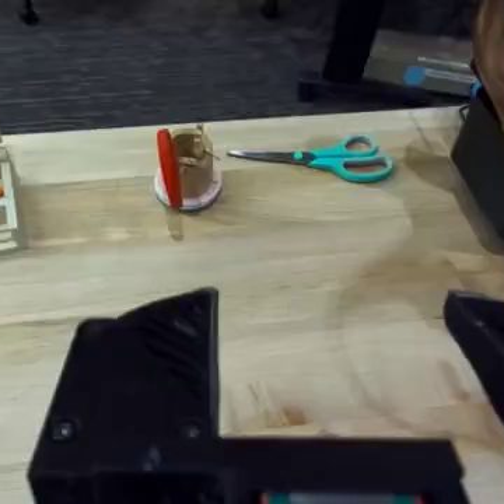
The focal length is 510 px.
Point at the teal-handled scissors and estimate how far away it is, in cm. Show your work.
Position in the image: (353, 160)
Endpoints: (247, 158), (391, 158)
Size in pixels = 391 - 247 = 144 px
Actual size ≈ 18.3 cm
Distance = focal length · actual size / size in pixels = 510 · 18.3 / 144 = 64.8 cm
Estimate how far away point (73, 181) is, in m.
0.623
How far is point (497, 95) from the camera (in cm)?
48.7
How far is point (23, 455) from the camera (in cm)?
45.4
